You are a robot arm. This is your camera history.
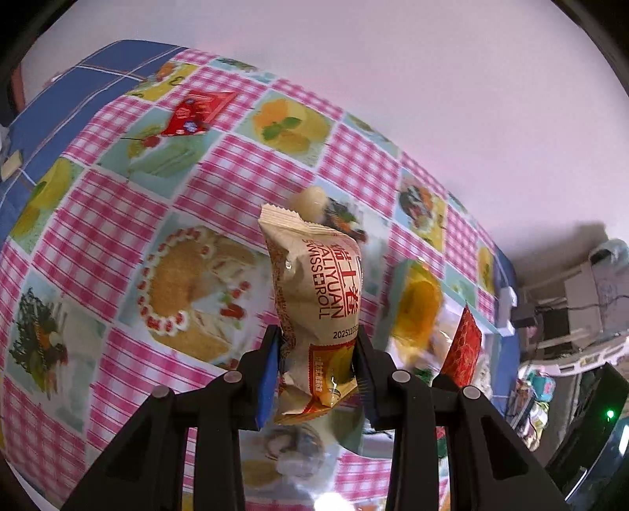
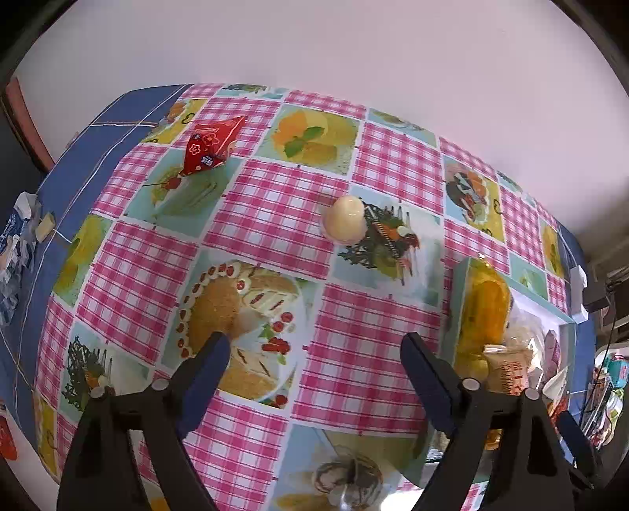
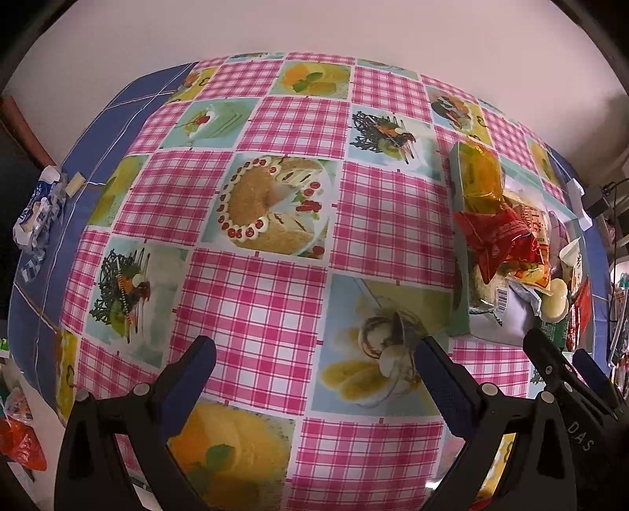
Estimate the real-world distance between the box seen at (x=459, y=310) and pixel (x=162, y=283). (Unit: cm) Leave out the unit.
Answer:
25.9
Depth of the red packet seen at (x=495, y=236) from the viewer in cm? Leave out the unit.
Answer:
14.6
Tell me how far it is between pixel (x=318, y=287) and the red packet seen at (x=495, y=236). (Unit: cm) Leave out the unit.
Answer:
14.9
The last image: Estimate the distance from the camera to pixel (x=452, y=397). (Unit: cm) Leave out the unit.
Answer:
6.9
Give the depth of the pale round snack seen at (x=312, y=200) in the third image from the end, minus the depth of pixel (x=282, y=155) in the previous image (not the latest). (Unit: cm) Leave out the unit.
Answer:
-3.4
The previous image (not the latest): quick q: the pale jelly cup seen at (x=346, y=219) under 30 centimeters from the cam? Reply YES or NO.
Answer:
YES
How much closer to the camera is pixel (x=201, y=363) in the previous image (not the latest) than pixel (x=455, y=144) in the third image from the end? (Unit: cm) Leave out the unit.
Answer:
24.7
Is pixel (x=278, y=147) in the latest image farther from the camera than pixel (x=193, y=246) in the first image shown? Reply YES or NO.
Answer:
YES
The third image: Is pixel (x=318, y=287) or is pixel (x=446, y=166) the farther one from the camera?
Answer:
pixel (x=446, y=166)
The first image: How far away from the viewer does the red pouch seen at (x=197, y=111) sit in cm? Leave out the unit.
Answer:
18.3
